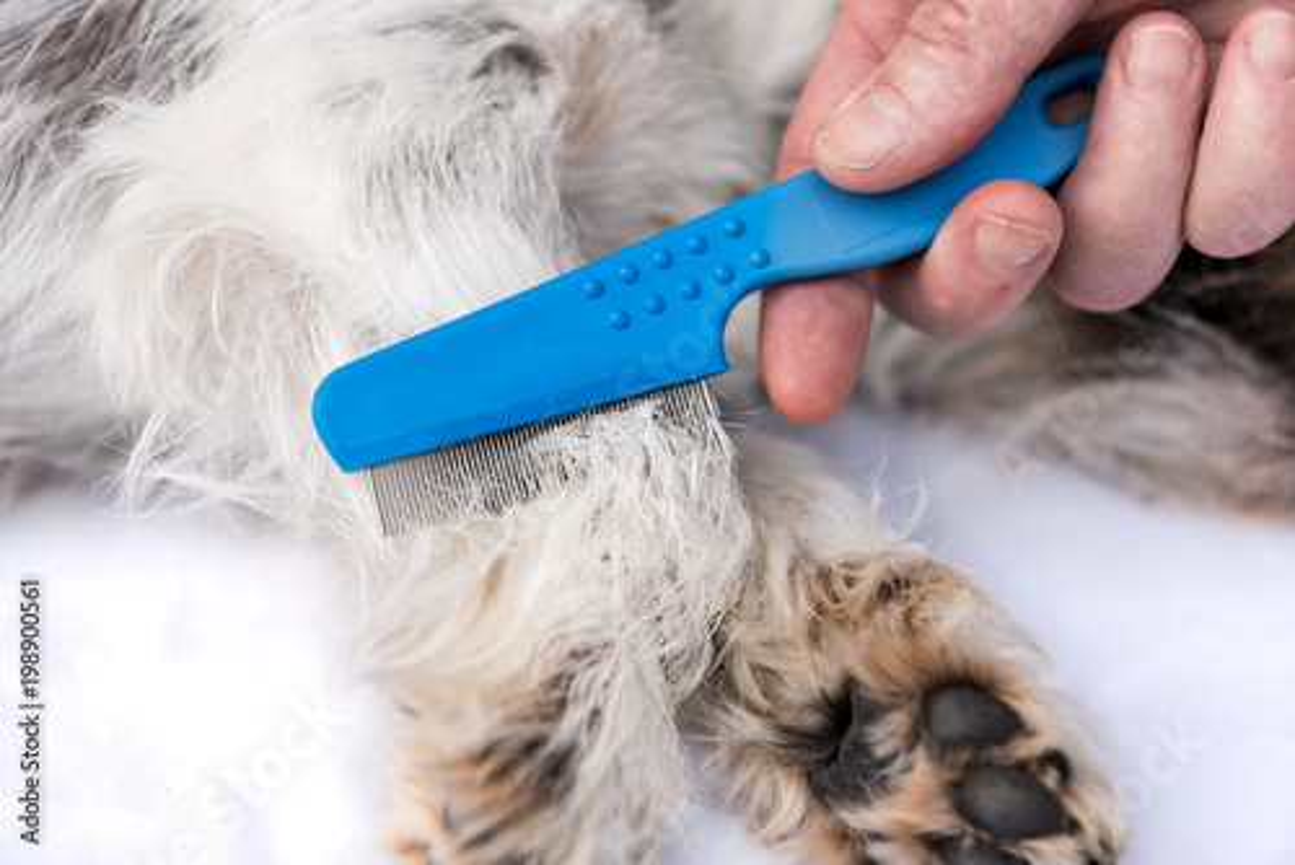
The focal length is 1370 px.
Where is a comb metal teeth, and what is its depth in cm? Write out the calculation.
Position in the image: (506, 462)
Endpoints: (376, 503), (713, 397)
Size in the image = √((713 - 376)² + (503 - 397)²) = 353 px
Actual size ≈ 5.4 cm
Distance from the camera = focal length · actual size / size in the image = 1370 · 5.4 / 353 = 21.0 cm
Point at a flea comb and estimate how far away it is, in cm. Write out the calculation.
Position in the image: (641, 322)
Endpoints: (337, 462), (1099, 73)
Size in the image = √((1099 - 337)² + (462 - 73)²) = 856 px
Actual size ≈ 12.8 cm
Distance from the camera = focal length · actual size / size in the image = 1370 · 12.8 / 856 = 20.5 cm
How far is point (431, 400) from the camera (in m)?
0.198
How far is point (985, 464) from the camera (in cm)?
26.6
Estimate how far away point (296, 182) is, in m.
0.214
